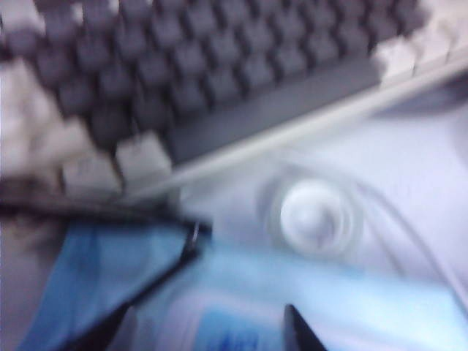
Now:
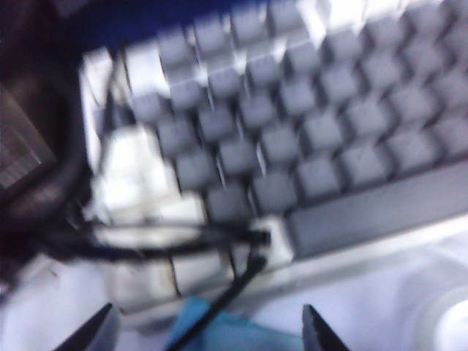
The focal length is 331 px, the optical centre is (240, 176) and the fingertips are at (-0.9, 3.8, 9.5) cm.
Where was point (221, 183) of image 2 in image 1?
[104, 109]
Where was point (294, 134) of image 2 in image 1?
[167, 64]
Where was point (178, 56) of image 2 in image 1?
out of view
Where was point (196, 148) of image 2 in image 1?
[76, 79]
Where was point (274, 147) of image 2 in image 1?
[150, 75]
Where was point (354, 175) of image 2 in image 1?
[217, 96]
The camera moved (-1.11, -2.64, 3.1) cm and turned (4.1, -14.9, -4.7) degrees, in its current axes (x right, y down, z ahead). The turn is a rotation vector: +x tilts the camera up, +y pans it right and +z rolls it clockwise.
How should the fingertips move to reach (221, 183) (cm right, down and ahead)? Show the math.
In image 1: (104, 109)
Lens distortion: small
Without the rotation = (104, 109) rotated by (-4.1, 14.9, 4.7) degrees = (202, 130)
Disparity in y = 130 - 183 = -53 px
Pixels from centre = 130 - 176 = -46 px
Depth = (focal length * move down - pixels from centre * move ahead) / disparity = (331 * (-2.64) - (-46) * 3.1) / (-53) = (-873.84 - (-142.6)) / (-53) = -731.24 / (-53) = 13.8 cm
Right of the camera = (x - centre x) * depth / focal length = (221 - 240) * 13.8 / 331 = -0.8 cm
Down from the camera = (y - centre y) * depth / focal length = (183 - 176) * 13.8 / 331 = 0.3 cm
Offset = (right, down, depth) - fingertips = (-0.8, 0.3, 13.8) - (-0.9, 3.8, 9.5) = (0.1, -3.5, 4.3) cm
Is that point where the fingertips would close? no
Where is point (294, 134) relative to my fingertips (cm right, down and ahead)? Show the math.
In image 1: (167, 64)
Lens distortion: small
Without the rotation = (167, 64) rotated by (-4.1, 14.9, 4.7) degrees = (263, 90)
Disparity in y = 90 - 134 = -44 px
Pixels from centre = 90 - 176 = -86 px
Depth = (focal length * move down - pixels from centre * move ahead) / disparity = (331 * (-2.64) - (-86) * 3.1) / (-44) = (-873.84 - (-266.6)) / (-44) = -607.24 / (-44) = 13.8 cm
Right of the camera = (x - centre x) * depth / focal length = (294 - 240) * 13.8 / 331 = 2.3 cm
Down from the camera = (y - centre y) * depth / focal length = (134 - 176) * 13.8 / 331 = -1.8 cm
Offset = (right, down, depth) - fingertips = (2.3, -1.8, 13.8) - (-0.9, 3.8, 9.5) = (3.2, -5.6, 4.3) cm
Is that point where the fingertips would close? no
